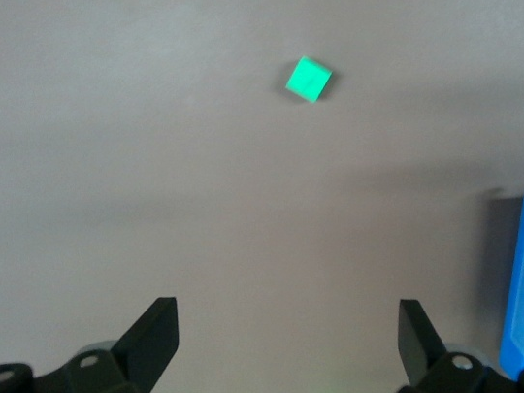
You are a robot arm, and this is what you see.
the green cube near x=308, y=80 depth along approach from fingertips = 27 cm
Camera frame vertical offset sign from the gripper's centerline for the green cube near x=308, y=80 = Up
